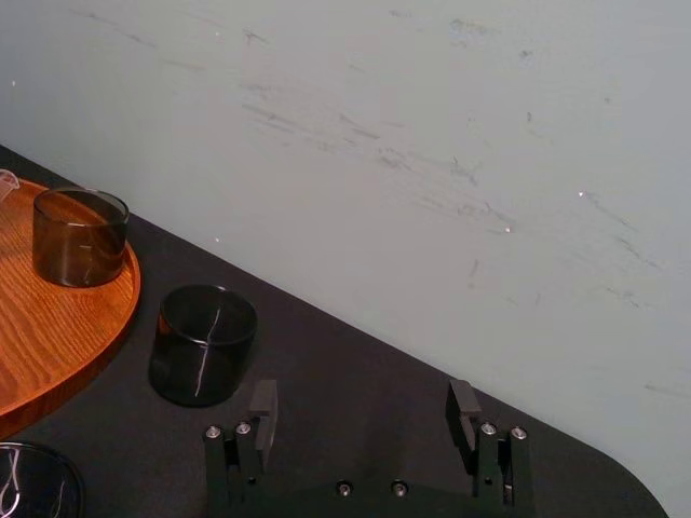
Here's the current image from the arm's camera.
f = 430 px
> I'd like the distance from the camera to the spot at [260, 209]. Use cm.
44.0 centimetres
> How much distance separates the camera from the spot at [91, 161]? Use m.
0.487 metres
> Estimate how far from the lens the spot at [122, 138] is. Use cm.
46.5 centimetres
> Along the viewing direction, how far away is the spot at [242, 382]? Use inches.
12.7 inches
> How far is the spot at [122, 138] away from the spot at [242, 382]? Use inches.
12.5 inches
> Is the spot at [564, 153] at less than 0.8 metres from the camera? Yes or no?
yes
